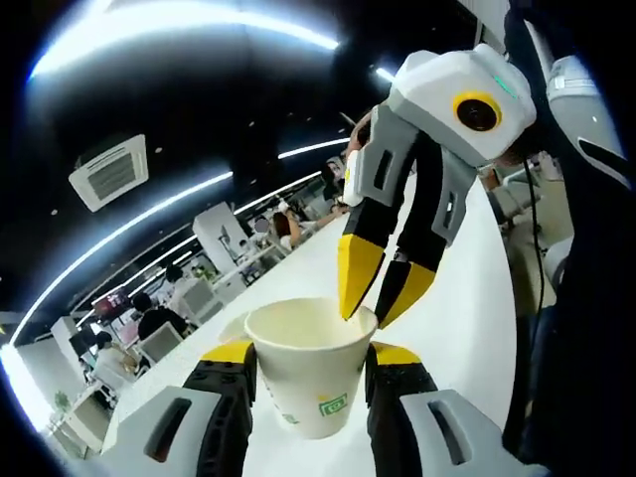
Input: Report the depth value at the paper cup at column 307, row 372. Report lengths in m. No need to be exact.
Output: about 0.09 meters
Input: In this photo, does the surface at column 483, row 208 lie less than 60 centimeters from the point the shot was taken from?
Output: yes
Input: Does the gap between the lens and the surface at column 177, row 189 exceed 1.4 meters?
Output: yes
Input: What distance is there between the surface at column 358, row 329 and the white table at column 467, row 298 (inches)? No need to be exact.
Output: about 8 inches
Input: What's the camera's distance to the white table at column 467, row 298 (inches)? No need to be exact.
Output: about 8 inches
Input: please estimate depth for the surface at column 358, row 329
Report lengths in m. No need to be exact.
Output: about 0.12 meters
